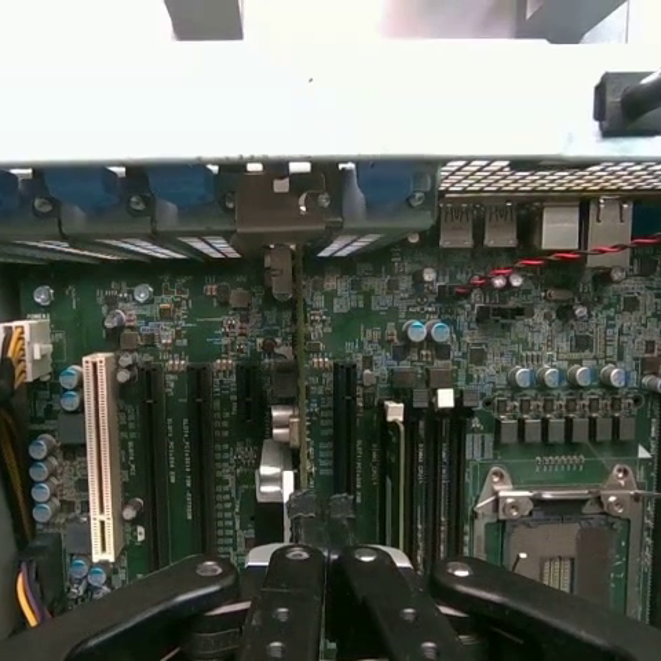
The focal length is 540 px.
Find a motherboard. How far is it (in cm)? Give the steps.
Pixel: (419, 378)
Edges: (31, 401), (659, 413)
Apparent span = √((659 - 31)² + (413 - 401)²) = 628 px
Physical span ≈ 27.4 cm
Depth = focal length · physical span / apparent span = 540 · 27.4 / 628 = 23.6 cm
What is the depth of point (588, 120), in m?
0.079
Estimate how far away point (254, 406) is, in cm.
23.0
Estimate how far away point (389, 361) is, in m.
0.233
